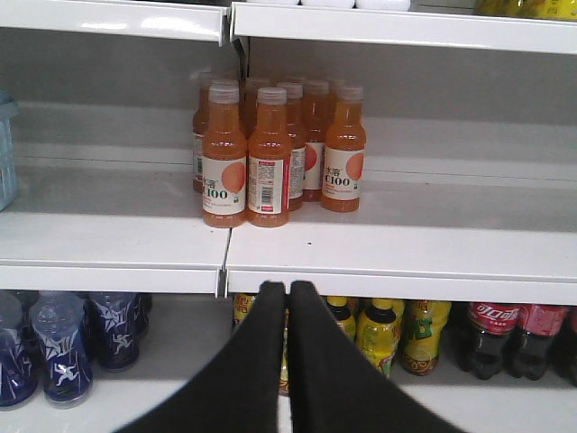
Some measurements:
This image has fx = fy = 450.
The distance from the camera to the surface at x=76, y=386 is 27.4 inches.
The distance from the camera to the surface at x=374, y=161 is 34.0 inches.
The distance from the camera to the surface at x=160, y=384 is 29.7 inches.
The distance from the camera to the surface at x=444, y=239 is 25.9 inches.
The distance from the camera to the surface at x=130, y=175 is 32.1 inches.
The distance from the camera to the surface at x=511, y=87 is 32.1 inches.
